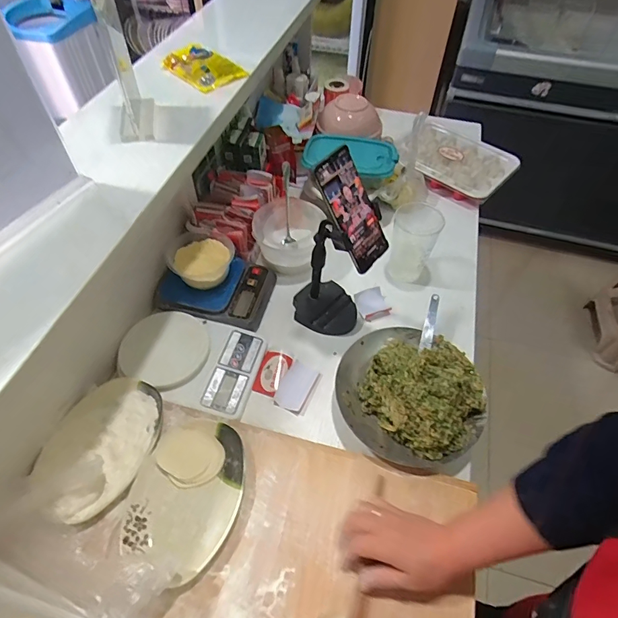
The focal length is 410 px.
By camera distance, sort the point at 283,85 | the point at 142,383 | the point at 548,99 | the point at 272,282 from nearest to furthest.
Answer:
the point at 142,383 < the point at 272,282 < the point at 283,85 < the point at 548,99

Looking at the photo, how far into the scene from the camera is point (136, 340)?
668 mm

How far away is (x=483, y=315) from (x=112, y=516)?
1.611 metres

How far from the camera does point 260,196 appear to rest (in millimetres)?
837

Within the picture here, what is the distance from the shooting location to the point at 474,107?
165.6 centimetres

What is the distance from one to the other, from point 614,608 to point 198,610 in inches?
16.48

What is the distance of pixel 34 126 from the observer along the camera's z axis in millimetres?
447

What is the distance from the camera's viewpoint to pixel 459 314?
76.3 centimetres

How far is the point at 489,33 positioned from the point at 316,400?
5.284 feet

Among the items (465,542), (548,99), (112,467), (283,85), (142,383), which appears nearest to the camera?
(465,542)

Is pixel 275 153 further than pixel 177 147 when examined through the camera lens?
Yes

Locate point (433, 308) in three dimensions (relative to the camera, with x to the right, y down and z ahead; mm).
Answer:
(213, -1, 701)

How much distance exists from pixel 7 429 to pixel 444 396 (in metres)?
0.579

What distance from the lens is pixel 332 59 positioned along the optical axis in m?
1.842

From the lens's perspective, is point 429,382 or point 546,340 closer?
point 429,382

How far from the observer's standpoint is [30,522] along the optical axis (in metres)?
0.474

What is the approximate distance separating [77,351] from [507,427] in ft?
5.333

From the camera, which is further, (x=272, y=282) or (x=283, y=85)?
(x=283, y=85)

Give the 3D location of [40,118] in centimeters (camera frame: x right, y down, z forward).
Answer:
(-29.4, -20.8, 44.9)

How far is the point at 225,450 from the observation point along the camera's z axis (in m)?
0.575

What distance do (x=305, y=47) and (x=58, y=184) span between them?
0.905 m

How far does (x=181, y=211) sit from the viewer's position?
30.81 inches

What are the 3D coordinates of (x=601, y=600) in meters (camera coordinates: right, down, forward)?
(0.196, 0.195, 0.275)
